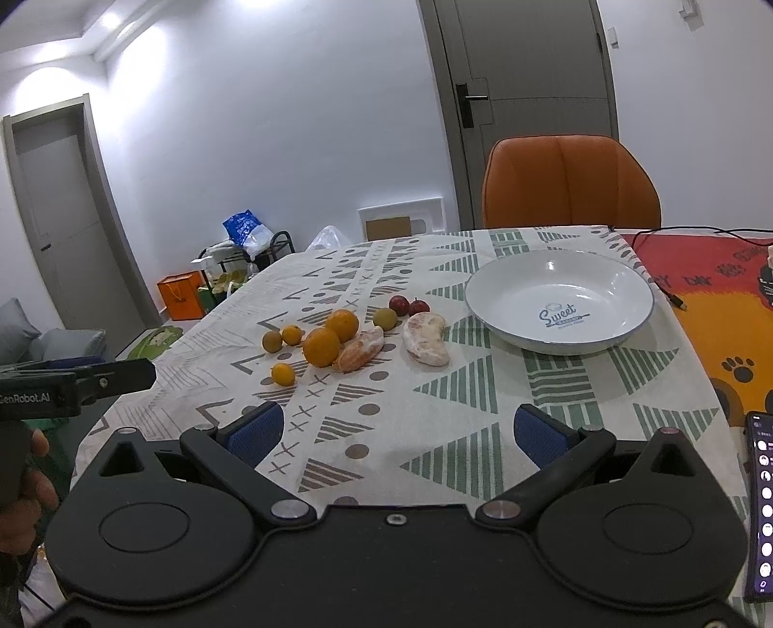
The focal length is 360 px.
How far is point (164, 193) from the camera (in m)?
2.10
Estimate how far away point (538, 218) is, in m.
0.81
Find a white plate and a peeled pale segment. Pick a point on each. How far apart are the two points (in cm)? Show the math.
White plate: pixel (546, 302), depth ≈ 39.2 cm
Peeled pale segment: pixel (422, 338), depth ≈ 36.4 cm
Gap in the image plane ≈ 15.1 cm
Depth gap = 39.2 - 36.4 = 2.8 cm
Total distance = √(gap in the image plane² + depth gap²) = √(15.1² + 2.8²) = 15.4 cm
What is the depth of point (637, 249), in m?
0.49
